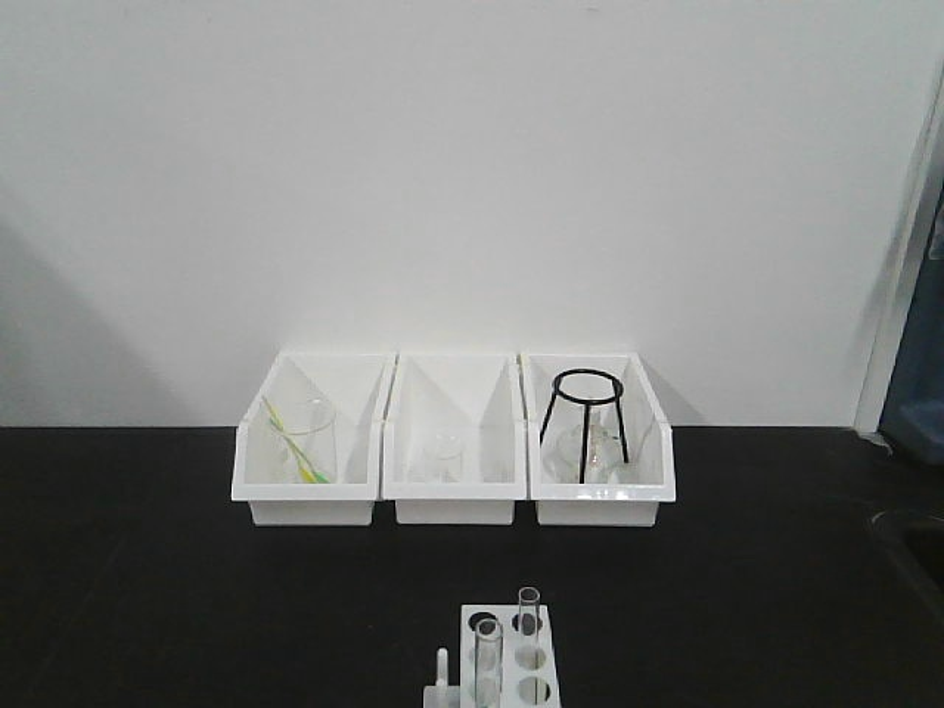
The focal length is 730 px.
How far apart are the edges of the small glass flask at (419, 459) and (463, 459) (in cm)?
5.7
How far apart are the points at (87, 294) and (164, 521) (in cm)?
31.7
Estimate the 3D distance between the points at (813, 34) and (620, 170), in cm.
24.9
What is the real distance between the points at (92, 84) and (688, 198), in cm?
70.3
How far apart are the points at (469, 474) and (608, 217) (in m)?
0.36
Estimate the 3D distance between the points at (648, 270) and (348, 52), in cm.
43.8
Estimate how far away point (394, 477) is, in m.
0.78
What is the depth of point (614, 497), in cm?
76.9
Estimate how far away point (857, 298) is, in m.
0.93
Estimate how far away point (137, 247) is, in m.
0.91
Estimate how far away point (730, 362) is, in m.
0.97
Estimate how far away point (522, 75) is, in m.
0.82
